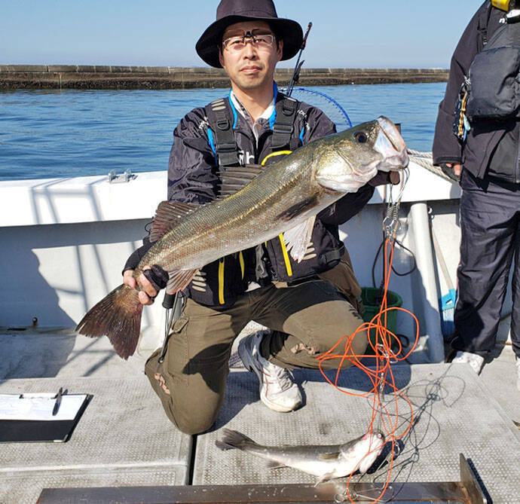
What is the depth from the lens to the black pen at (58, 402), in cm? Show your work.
Edge pixels: (62, 387), (52, 415)
Actual span across the line of sight: about 19.2 cm
Span in pixels = sqrt((62 - 52)^2 + (415 - 387)^2) = 30 px
Focal length: about 530 px
Depth = focal length * actual span / span in pixels = 530 * 19.2 / 30 = 339.2 cm
